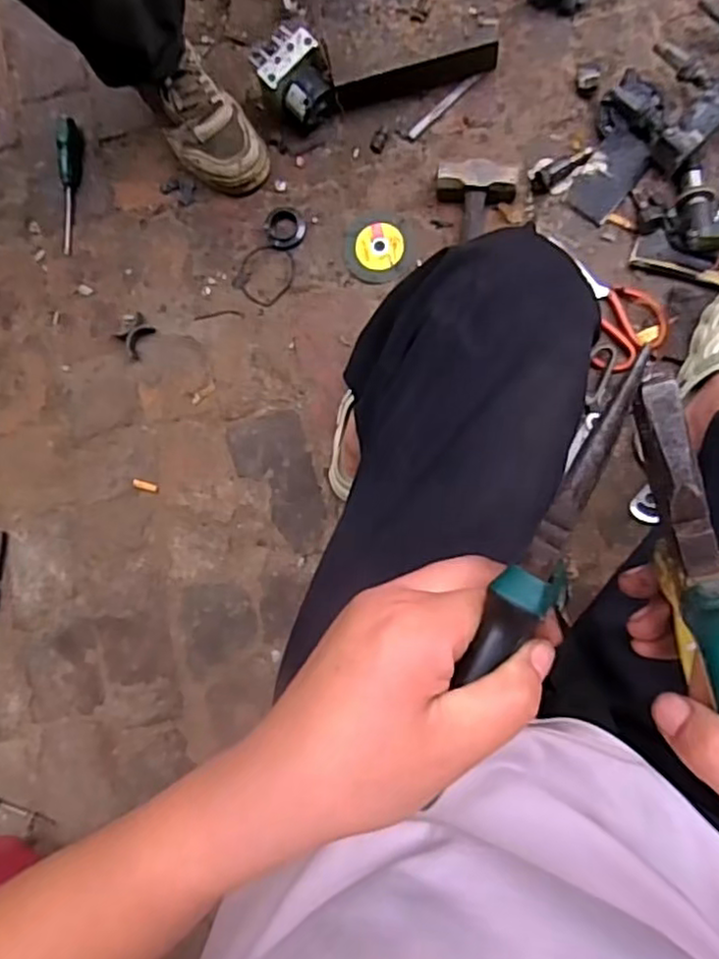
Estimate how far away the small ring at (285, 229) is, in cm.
92.8
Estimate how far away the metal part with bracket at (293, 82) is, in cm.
90.4
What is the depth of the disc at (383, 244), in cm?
92.9
